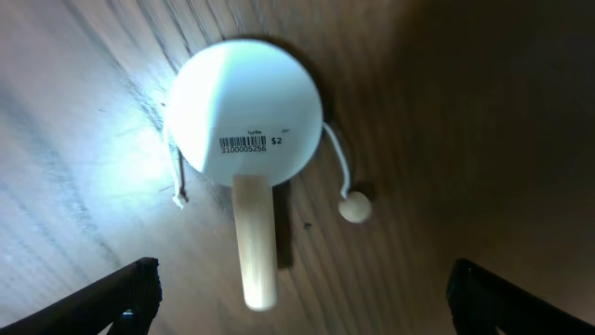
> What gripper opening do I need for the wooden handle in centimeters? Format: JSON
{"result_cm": 1.4}
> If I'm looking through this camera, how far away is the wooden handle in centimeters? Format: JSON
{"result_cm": 10.9}
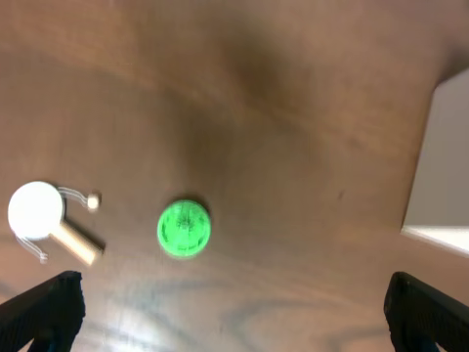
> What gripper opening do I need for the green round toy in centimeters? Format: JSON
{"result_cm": 5.1}
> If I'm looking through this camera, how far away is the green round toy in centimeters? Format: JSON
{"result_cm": 30.9}
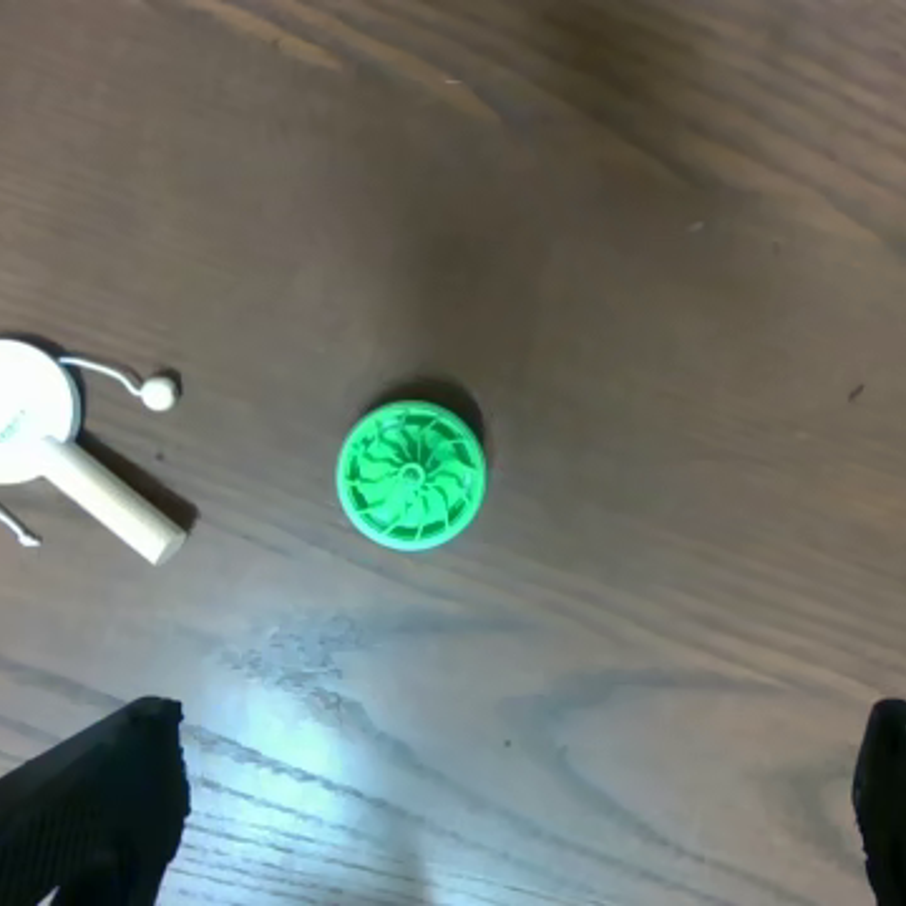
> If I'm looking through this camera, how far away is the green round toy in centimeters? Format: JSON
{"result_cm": 28.2}
